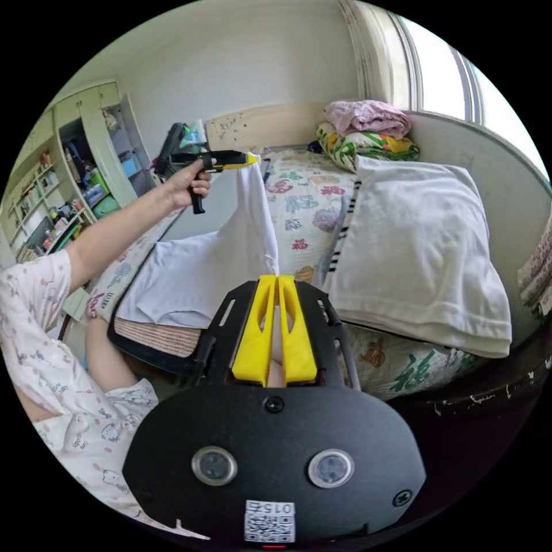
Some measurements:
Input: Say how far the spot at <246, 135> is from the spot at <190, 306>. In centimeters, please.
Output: about 292.2 cm
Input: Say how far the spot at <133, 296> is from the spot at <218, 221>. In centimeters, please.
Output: about 59.6 cm
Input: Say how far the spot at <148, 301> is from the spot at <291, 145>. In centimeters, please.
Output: about 291.1 cm
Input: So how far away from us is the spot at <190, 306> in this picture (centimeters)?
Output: about 52.4 cm
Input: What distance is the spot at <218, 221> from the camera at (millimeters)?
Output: about 847 mm
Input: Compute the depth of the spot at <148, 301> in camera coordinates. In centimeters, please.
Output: about 56.5 cm
